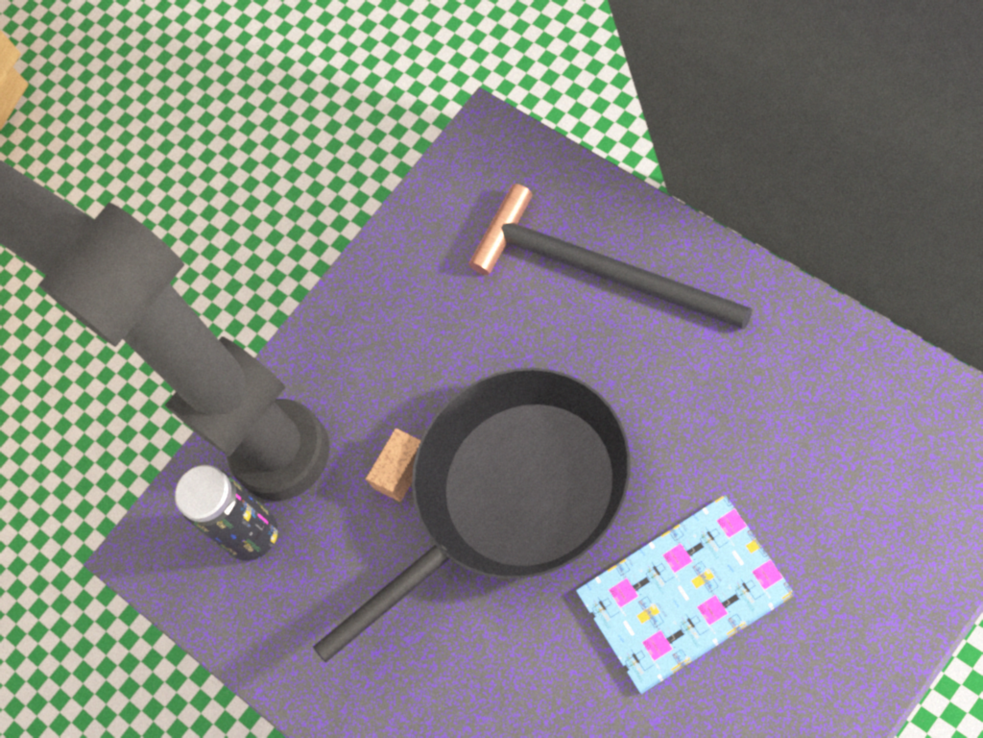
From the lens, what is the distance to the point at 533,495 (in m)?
1.851

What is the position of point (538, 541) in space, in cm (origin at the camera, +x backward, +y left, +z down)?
(-182.9, -5.0, 18.5)

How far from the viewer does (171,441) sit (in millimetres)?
2748

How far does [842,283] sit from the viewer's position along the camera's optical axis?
8.317 ft

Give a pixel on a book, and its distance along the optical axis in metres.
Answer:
[684, 593], 1.759 metres

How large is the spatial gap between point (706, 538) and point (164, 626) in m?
0.611

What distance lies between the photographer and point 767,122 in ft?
7.331

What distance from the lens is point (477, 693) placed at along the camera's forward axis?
178.2 cm

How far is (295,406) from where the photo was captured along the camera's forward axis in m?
1.933

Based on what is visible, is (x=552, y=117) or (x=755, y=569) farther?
(x=552, y=117)

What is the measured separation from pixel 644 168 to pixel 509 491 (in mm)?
1011

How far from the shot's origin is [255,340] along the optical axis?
2785 mm

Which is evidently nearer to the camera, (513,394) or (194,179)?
(513,394)

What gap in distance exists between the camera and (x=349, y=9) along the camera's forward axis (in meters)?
3.013

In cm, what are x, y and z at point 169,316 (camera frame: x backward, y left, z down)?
(-155.0, 29.3, -4.8)

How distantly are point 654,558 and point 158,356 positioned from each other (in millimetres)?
558

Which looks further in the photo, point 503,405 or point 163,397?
point 163,397

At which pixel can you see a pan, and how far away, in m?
(509, 484), 1.863 m

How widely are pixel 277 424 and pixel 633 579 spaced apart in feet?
1.371
